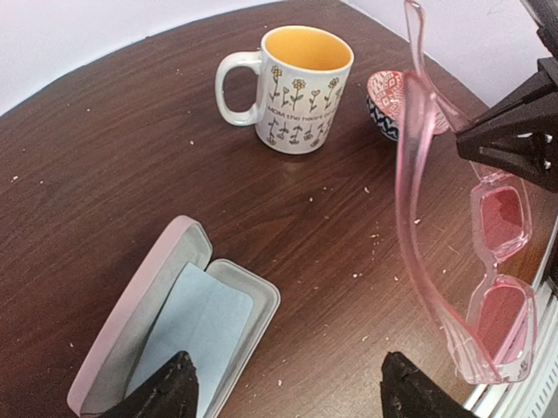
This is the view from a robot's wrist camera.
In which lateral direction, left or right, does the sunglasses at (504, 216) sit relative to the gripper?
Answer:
right
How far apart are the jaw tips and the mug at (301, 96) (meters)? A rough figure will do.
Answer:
about 0.22m
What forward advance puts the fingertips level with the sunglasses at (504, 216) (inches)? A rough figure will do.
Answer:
about 3in
